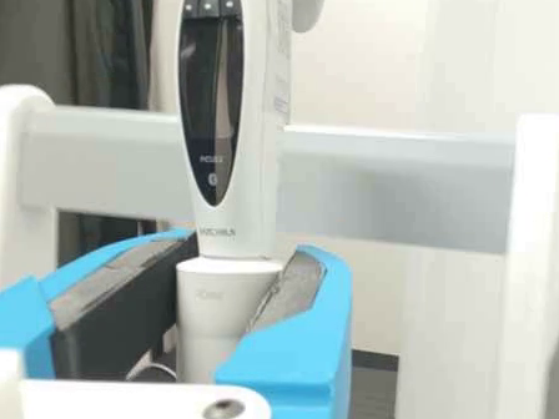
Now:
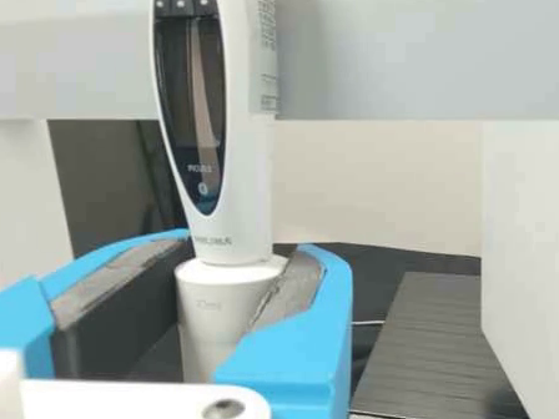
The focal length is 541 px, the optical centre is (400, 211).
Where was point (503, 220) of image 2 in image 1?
[419, 317]
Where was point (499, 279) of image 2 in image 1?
[413, 371]
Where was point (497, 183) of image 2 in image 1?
[416, 285]
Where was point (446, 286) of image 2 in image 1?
[365, 379]
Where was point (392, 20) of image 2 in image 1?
[346, 171]
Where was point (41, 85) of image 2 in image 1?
[64, 183]
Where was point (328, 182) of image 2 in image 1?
hidden
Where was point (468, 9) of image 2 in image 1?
[396, 171]
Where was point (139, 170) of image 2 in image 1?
[67, 246]
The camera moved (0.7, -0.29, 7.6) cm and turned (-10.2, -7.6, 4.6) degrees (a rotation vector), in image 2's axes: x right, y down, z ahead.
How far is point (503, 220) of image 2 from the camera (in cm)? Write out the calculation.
In image 1: (419, 317)
Lens distortion: small
With the camera's turn undone = (419, 317) rotated by (10.2, 7.6, -4.6) degrees = (495, 215)
Disparity in x = 495 - 503 = -8 px, too small to triangulate
Depth ~ 44.0 cm
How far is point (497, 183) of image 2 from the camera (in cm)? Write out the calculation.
In image 1: (416, 285)
Lens distortion: small
With the camera's turn undone = (416, 285) rotated by (10.2, 7.6, -4.6) degrees = (490, 184)
Disparity in x = 490 - 497 = -7 px, too small to triangulate
Depth ~ 45.0 cm
